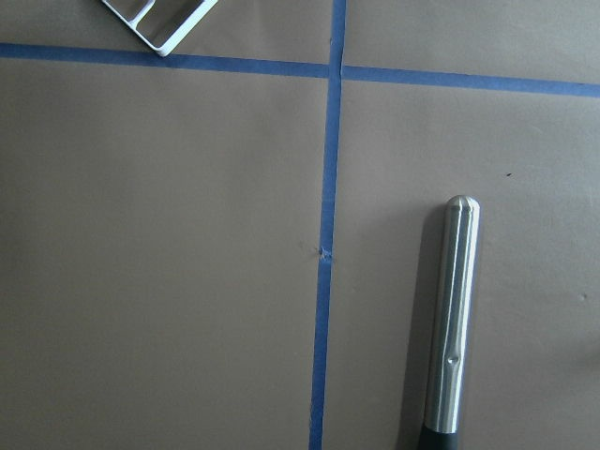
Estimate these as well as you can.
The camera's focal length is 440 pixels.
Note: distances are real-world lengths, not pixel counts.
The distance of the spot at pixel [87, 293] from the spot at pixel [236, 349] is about 12 centimetres.
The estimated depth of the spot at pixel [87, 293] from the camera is 32 centimetres.
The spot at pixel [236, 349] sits 33 centimetres from the camera.
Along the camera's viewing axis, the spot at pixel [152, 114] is 31 centimetres out.
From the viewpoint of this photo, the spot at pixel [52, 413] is 32 centimetres away.
